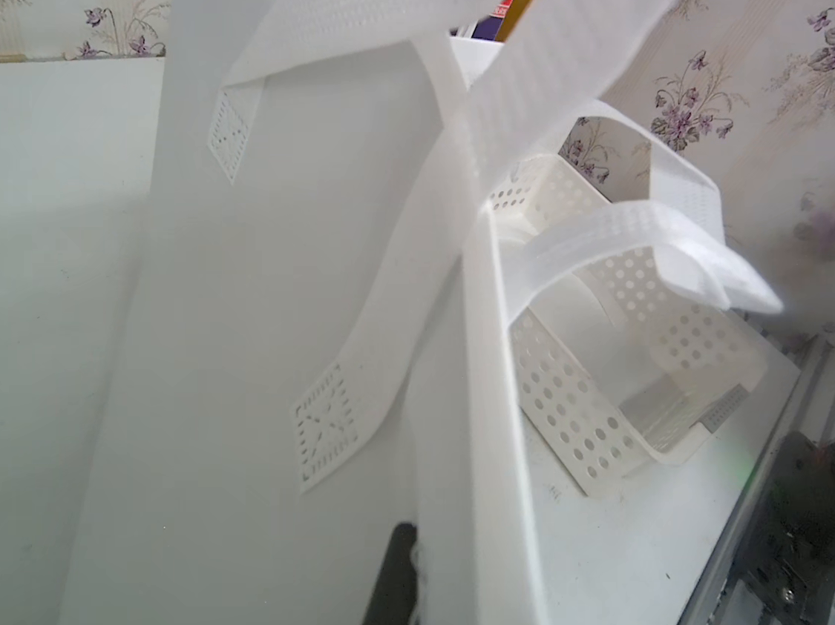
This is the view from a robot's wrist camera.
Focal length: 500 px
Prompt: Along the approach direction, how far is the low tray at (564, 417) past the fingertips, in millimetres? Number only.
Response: 230

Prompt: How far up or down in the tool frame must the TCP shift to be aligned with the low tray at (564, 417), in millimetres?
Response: 185 down

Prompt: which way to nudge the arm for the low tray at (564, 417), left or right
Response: right

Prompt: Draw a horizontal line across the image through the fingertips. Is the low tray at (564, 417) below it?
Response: no

